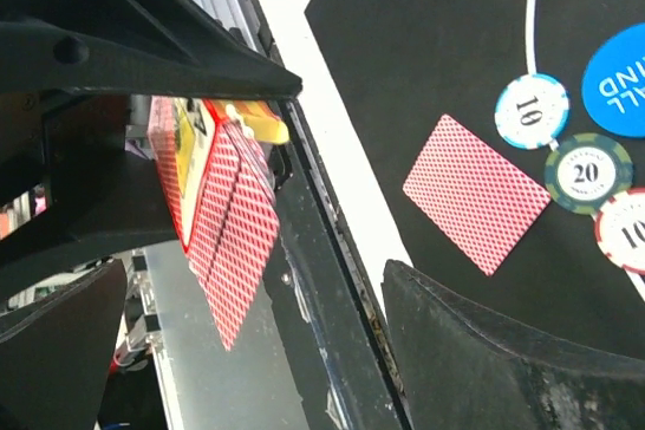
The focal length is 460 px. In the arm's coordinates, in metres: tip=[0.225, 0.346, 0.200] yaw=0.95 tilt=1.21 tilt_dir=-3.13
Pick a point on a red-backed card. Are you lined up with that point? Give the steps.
Red-backed card: pixel (481, 200)
Where the gripper would land if lowered vertically: (252, 270)
Gap right in the image ≈ -0.040 m, ignoring height (the point only appears right of the landing spot because of the viewpoint)
Gap up in the image ≈ 0.022 m
Image right, in the arm's axes = (cos(yaw), sin(yaw)) = (cos(0.95), sin(0.95)) = (0.582, 0.813)
Image up, in the arm's axes = (-sin(yaw), cos(yaw)) = (-0.813, 0.582)
Move = gap right * image right + gap up * image up = -0.040 * (0.582, 0.813) + 0.022 * (-0.813, 0.582) = (-0.041, -0.020) m
New position = tip + move = (0.225, 0.346) + (-0.041, -0.020) = (0.184, 0.326) m
Length of the move = sqrt((-0.041)^2 + (-0.020)^2) = 0.046 m
Lined up (within 0.02 m)? 0.046 >= 0.02, so no
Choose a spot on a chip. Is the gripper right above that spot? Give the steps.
Chip: pixel (588, 168)
Where the gripper would land if lowered vertically: (252, 270)
Gap right in the image ≈ 0.021 m
Gap up in the image ≈ 0.037 m
Image right, in the arm's axes = (cos(yaw), sin(yaw)) = (cos(0.95), sin(0.95)) = (0.582, 0.813)
Image up, in the arm's axes = (-sin(yaw), cos(yaw)) = (-0.813, 0.582)
Move = gap right * image right + gap up * image up = 0.021 * (0.582, 0.813) + 0.037 * (-0.813, 0.582) = (-0.018, 0.039) m
New position = tip + move = (0.225, 0.346) + (-0.018, 0.039) = (0.207, 0.385) m
Length of the move = sqrt((-0.018)^2 + 0.039^2) = 0.043 m
Lined up (within 0.02 m)? 0.043 >= 0.02, so no
